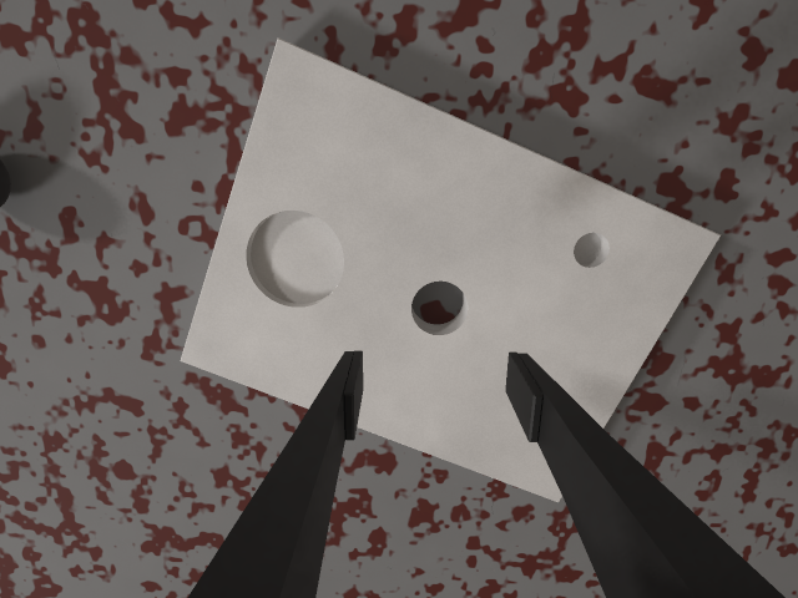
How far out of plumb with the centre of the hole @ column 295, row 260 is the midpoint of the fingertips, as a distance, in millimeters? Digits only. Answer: 57
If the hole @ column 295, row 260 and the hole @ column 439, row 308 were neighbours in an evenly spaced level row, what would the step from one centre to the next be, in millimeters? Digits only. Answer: 60
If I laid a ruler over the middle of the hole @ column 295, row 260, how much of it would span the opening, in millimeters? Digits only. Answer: 39
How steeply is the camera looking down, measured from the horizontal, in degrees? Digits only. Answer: 75
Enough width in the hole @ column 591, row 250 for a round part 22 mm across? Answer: No.
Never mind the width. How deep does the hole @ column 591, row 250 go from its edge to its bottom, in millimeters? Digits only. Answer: 7
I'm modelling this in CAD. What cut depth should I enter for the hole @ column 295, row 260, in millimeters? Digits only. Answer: 5
